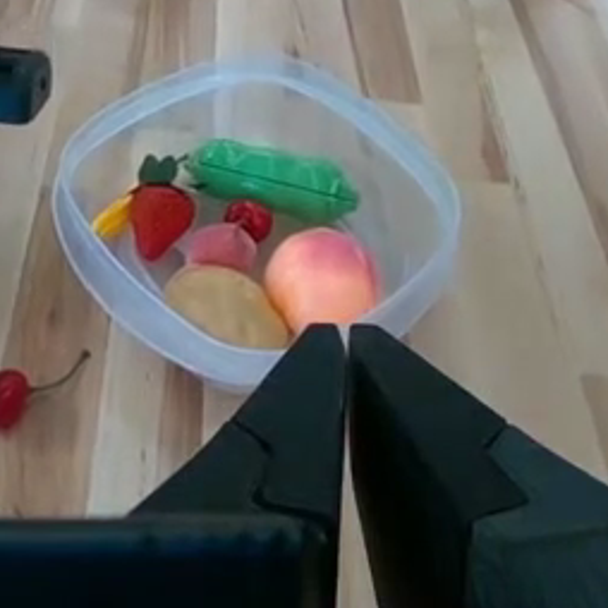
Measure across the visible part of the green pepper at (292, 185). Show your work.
Actual span: about 9.1 cm
Edges: (181, 162), (357, 199)
Apparent span = sqrt((357 - 181)^2 + (199 - 162)^2) = 180 px
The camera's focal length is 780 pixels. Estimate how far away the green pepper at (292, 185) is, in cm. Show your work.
Distance = focal length * actual span / apparent span = 780 * 9.1 / 180 = 39.4 cm
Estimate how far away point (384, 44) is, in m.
0.53
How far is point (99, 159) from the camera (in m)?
0.42
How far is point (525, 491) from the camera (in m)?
0.06
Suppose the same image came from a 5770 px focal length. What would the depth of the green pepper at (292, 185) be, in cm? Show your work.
Distance = focal length * actual span / apparent span = 5770 * 9.1 / 180 = 291.7 cm
